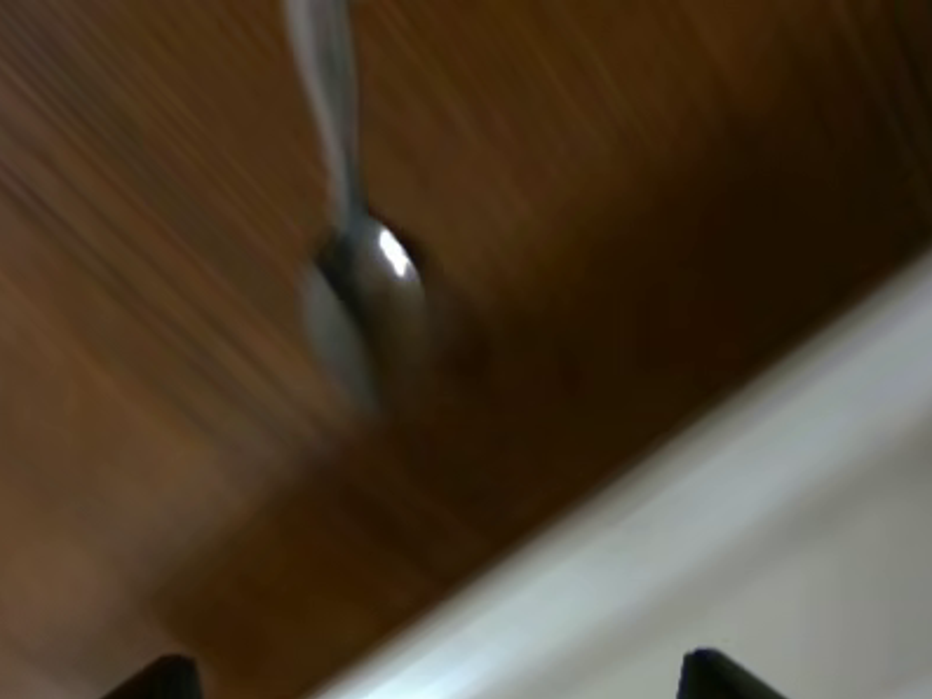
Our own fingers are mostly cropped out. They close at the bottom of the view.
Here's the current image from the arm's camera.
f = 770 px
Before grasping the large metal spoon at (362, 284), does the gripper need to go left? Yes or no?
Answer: yes
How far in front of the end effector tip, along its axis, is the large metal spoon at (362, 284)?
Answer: around 10.3 centimetres
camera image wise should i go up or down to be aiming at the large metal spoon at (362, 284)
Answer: up
